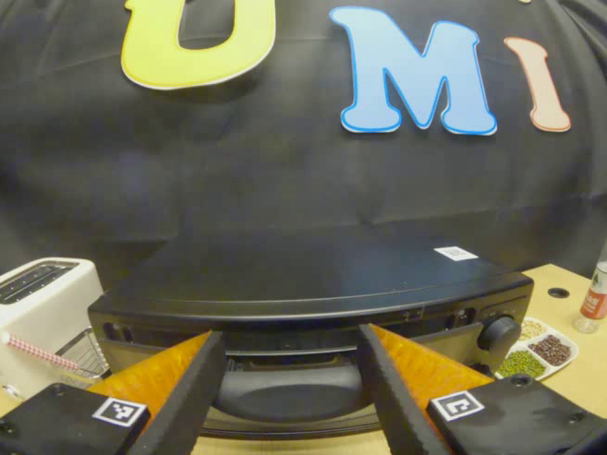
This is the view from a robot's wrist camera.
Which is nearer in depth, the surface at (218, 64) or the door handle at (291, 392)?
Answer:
The door handle at (291, 392).
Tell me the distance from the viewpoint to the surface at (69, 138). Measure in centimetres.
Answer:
40.8cm.
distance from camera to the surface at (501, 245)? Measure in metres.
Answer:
0.561m.
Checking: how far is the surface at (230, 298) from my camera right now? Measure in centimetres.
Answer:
20.0cm.
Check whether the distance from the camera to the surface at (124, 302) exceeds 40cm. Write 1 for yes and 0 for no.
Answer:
0
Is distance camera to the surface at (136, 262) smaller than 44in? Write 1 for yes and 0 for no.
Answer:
1
